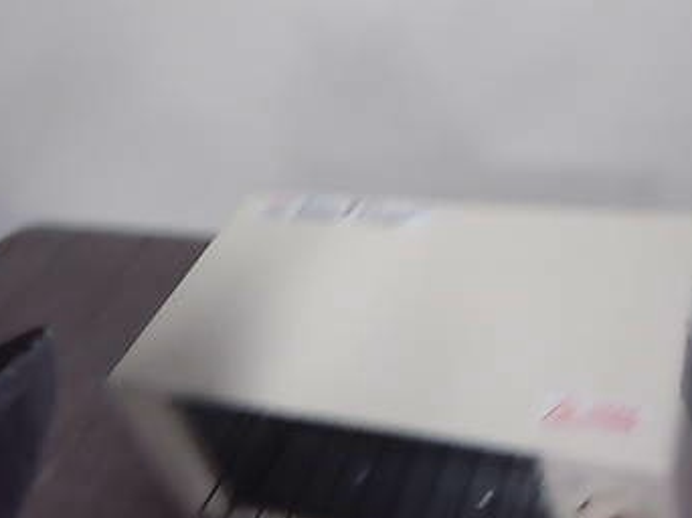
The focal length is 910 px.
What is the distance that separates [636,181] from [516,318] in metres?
0.29

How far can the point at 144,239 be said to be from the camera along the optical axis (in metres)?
1.09

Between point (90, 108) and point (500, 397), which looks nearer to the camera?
point (500, 397)

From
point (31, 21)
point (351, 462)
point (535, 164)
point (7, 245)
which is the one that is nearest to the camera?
point (351, 462)

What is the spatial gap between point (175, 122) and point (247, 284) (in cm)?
35.7

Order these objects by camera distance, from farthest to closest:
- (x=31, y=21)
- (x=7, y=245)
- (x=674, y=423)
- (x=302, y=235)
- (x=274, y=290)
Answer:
1. (x=7, y=245)
2. (x=31, y=21)
3. (x=302, y=235)
4. (x=274, y=290)
5. (x=674, y=423)

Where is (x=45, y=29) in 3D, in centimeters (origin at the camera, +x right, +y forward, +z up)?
(-30.8, 93.3, 23.6)

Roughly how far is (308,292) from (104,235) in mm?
566

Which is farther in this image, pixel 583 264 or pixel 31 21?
pixel 31 21

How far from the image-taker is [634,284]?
54.7 centimetres

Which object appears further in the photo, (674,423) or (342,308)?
(342,308)

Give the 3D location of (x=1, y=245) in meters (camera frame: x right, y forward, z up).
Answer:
(-0.432, 1.169, 0.018)

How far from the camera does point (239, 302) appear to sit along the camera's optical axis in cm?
63.8

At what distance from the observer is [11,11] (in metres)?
0.93

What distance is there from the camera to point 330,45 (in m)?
0.81

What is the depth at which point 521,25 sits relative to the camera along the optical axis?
2.367 ft

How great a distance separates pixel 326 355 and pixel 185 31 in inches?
16.78

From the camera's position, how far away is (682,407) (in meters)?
0.48

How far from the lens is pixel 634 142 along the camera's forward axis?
75.4cm

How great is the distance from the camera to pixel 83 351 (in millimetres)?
965

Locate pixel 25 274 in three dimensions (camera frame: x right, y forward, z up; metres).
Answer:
(-0.378, 1.104, -0.016)

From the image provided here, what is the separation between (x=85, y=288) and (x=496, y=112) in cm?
52.2

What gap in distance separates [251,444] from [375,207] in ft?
0.62
